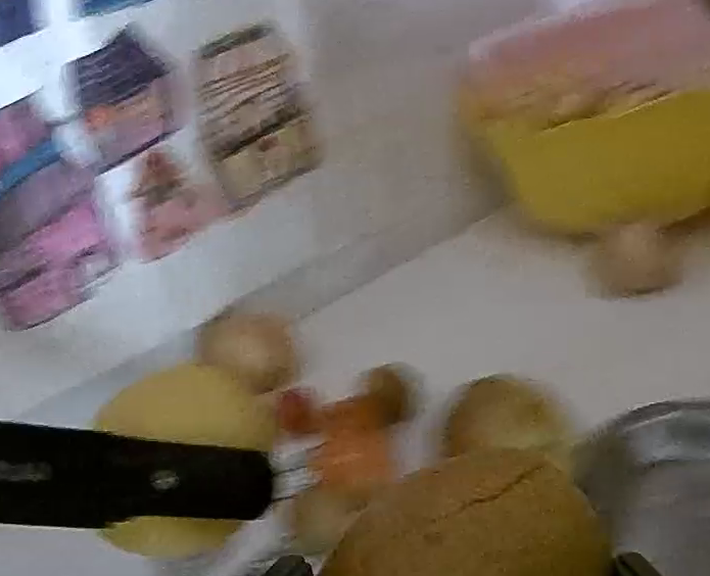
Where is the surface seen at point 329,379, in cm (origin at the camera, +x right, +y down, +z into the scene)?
(-1.4, 4.9, 40.9)

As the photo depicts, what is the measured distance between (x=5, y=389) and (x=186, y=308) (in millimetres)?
110

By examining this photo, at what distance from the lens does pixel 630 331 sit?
1.236 feet

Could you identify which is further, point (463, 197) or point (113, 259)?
point (463, 197)

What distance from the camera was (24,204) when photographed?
1.166ft

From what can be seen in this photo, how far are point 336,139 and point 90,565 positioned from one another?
290mm

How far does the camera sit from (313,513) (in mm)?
285

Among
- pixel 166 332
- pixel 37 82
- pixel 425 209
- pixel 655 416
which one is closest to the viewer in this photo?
pixel 655 416

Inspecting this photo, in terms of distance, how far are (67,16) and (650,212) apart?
0.348 metres

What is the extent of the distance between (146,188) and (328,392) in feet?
0.473

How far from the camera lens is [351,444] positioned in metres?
0.306

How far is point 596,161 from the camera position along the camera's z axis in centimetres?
42.3

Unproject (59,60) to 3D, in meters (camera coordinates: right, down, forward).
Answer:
(-0.147, -0.115, 0.348)

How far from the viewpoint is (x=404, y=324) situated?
446mm

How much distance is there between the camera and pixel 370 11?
0.481m

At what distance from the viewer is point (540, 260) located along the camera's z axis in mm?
481

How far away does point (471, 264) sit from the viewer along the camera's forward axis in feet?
1.647

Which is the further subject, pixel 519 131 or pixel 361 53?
pixel 361 53

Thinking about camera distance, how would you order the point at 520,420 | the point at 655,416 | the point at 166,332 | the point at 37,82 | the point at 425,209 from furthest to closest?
the point at 425,209
the point at 166,332
the point at 37,82
the point at 655,416
the point at 520,420

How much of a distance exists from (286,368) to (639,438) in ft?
0.637

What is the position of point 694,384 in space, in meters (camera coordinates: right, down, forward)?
(0.154, 0.042, 0.322)

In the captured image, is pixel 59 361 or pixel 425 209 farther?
pixel 425 209

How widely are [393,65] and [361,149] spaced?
0.063 m
